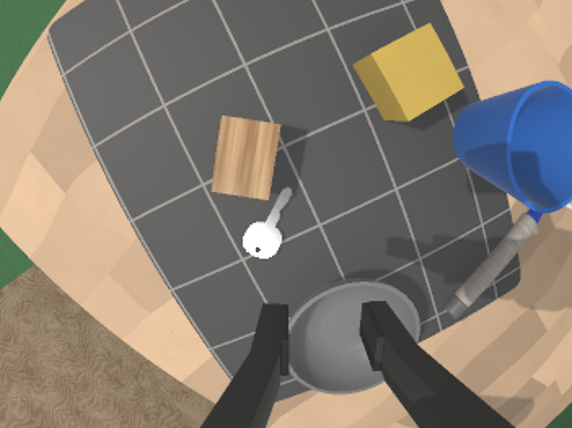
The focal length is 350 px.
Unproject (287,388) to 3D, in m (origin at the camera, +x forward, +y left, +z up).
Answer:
(0.275, -0.002, -0.148)

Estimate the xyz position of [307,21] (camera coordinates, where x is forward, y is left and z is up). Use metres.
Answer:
(0.201, -0.014, 0.122)

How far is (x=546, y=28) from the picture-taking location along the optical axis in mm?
207

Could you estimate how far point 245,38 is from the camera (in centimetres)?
20.2

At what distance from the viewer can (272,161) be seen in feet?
0.644

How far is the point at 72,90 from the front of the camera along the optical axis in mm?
203

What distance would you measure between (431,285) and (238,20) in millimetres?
236

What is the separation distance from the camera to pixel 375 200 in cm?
23.5

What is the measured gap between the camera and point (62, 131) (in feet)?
0.693

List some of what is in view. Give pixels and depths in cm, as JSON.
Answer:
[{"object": "cup", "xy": [536, 144], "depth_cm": 19.8}, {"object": "block", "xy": [245, 157], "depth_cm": 19.5}, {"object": "key", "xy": [266, 230], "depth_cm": 23.3}, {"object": "marker", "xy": [492, 264], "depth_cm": 24.0}, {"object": "bowl", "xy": [336, 337], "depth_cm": 25.9}]

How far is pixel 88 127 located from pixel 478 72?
27.9 cm

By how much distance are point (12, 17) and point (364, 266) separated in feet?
3.724

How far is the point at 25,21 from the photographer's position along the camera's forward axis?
0.703m

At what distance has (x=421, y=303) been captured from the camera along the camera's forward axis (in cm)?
26.0
